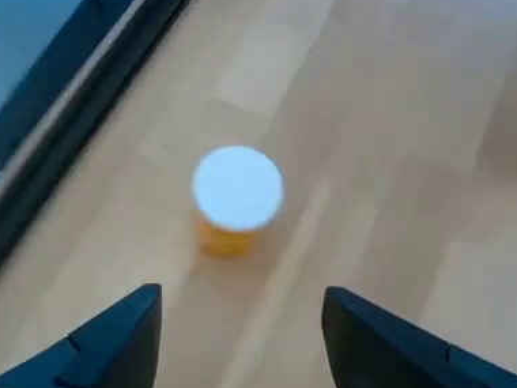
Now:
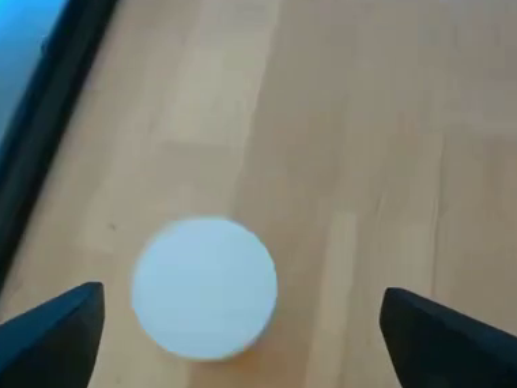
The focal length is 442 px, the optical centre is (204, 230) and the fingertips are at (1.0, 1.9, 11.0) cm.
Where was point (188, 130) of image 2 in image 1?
[233, 94]
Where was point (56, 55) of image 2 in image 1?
[144, 17]
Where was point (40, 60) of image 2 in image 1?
[132, 16]
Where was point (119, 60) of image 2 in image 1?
[191, 31]
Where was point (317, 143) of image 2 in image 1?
[321, 130]
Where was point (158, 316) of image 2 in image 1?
[209, 197]
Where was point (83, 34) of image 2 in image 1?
[168, 7]
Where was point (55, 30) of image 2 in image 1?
out of view
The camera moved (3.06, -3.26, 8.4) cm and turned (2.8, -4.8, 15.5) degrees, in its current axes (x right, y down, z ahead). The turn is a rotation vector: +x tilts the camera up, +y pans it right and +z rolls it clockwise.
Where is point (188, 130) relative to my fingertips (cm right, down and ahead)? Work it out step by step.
Match in image 1: (233, 94)
Lens distortion: small
Without the rotation = (233, 94) rotated by (-2.8, 4.8, -15.5) degrees = (235, 109)
Disparity in x = 235 - 188 = 47 px
Pixels from centre = 235 - 204 = 31 px
Depth = (focal length * move right - pixels from centre * move ahead) / disparity = (442 * 3.06 - 31 * 8.4) / 47 = (1352.52 - 260.4) / 47 = 1092.12 / 47 = 23.2 cm
Right of the camera = (x - centre x) * depth / focal length = (188 - 204) * 23.2 / 442 = -0.8 cm
Down from the camera = (y - centre y) * depth / focal length = (130 - 230) * 23.2 / 442 = -5.2 cm
Offset = (right, down, depth) - fingertips = (-0.8, -5.2, 23.2) - (1.0, 1.9, 11.0) = (-1.8, -7.1, 12.2) cm
Would closing now pinch that exact spot? no
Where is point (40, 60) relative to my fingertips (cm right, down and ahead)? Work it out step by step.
Match in image 1: (132, 16)
Lens distortion: small
Without the rotation = (132, 16) rotated by (-2.8, 4.8, -15.5) degrees = (121, 66)
Disparity in x = 121 - 40 = 81 px
Pixels from centre = 121 - 204 = -83 px
Depth = (focal length * move right - pixels from centre * move ahead) / disparity = (442 * 3.06 - (-83) * 8.4) / 81 = (1352.52 - (-697.2)) / 81 = 2049.72 / 81 = 25.3 cm
Right of the camera = (x - centre x) * depth / focal length = (40 - 204) * 25.3 / 442 = -9.4 cm
Down from the camera = (y - centre y) * depth / focal length = (60 - 230) * 25.3 / 442 = -9.7 cm
Offset = (right, down, depth) - fingertips = (-9.4, -9.7, 25.3) - (1.0, 1.9, 11.0) = (-10.4, -11.6, 14.3) cm
Would closing now pinch that exact spot? no
